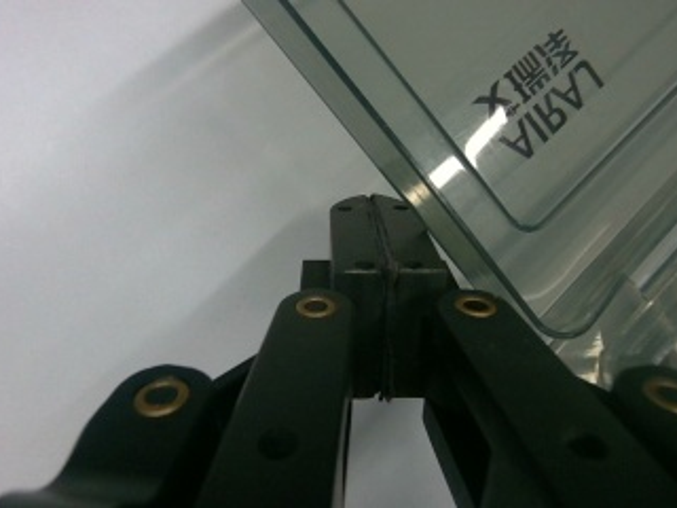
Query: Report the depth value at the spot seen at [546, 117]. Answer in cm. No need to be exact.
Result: 12 cm
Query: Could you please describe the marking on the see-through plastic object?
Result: It has dark lettering that appears mirrored.
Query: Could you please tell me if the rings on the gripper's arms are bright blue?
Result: No, the rings are a brass or gold colour.
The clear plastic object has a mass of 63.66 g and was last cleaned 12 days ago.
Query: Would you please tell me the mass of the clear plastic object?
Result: The clear plastic object has a mass of 63.66 g.
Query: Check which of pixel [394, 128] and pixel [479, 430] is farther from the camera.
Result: Pixel [394, 128]
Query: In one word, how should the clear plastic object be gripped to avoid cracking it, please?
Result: Gently
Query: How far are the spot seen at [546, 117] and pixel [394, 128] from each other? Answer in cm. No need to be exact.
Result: 4 cm
